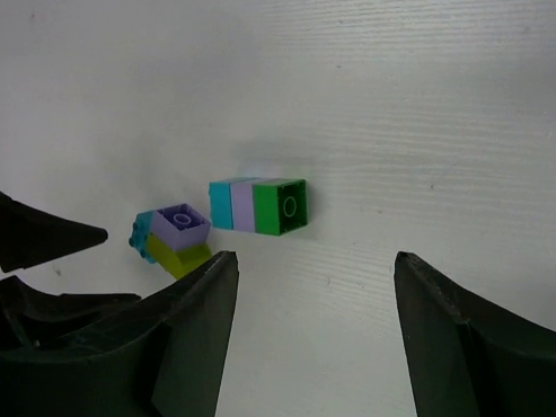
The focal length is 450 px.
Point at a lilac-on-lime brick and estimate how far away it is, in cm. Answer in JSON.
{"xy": [178, 225], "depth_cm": 33.6}
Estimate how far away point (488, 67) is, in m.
0.22
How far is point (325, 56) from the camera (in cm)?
26.9
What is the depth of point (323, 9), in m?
0.27
